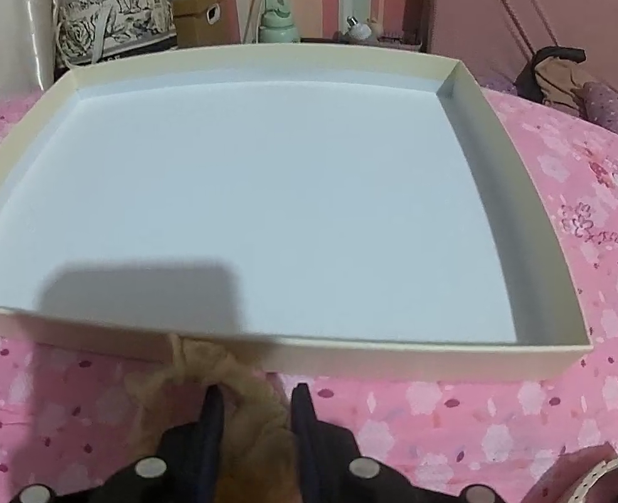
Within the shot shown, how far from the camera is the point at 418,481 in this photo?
0.397 ft

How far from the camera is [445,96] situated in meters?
0.279

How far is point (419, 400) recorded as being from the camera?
0.142 meters

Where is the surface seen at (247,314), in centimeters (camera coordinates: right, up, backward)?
(-2.6, -2.7, -16.3)

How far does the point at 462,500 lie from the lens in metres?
0.064

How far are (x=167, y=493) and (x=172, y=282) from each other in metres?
0.118

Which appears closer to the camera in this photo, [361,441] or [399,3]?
[361,441]

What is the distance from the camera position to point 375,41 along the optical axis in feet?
3.106

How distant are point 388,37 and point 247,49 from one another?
892mm

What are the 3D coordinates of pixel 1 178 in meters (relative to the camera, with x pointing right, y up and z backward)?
(-0.209, 0.059, -0.203)

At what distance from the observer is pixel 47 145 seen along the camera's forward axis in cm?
24.9

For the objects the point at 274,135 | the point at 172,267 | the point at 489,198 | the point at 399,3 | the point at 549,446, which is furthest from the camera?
the point at 399,3

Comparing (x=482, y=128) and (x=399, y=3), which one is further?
(x=399, y=3)

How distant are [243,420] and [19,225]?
0.650ft

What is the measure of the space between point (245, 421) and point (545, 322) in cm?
13.9

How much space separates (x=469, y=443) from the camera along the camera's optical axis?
0.130 metres

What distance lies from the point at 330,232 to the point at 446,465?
0.120m

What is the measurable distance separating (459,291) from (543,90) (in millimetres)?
951

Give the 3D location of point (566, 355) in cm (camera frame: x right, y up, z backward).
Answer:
(10.1, -3.6, -12.1)

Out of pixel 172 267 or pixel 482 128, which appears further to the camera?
pixel 482 128

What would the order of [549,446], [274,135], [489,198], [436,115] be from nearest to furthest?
[549,446] < [489,198] < [274,135] < [436,115]

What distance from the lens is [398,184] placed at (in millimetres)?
217

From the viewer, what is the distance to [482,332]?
0.160 metres
